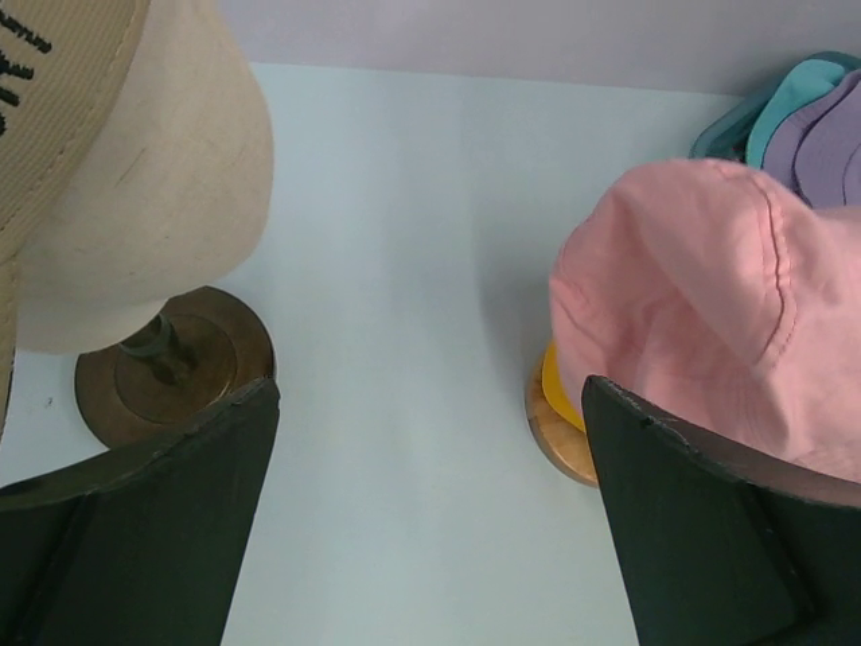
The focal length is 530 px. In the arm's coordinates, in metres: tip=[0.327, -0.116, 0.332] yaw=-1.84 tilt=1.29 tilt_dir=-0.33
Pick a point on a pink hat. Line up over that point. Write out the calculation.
Pink hat: pixel (706, 292)
Spot straight below the gripper: (365, 495)
Gap right in the image ≈ 0.166 m
Gap up in the image ≈ 0.083 m
Image right, in the arm's axes = (cos(yaw), sin(yaw)) = (cos(-1.84), sin(-1.84)) = (-0.266, -0.964)
Image up, in the arm's axes = (-sin(yaw), cos(yaw)) = (0.964, -0.266)
Move = gap right × image right + gap up × image up = 0.166 × (-0.266, -0.964) + 0.083 × (0.964, -0.266) = (0.036, -0.182) m
New position = tip + move = (0.327, -0.116) + (0.036, -0.182) = (0.363, -0.298) m
Distance to move = √(0.036² + (-0.182)²) = 0.186 m
Lined up before moving (within 0.02 m)? 0.186 ≥ 0.02, so no
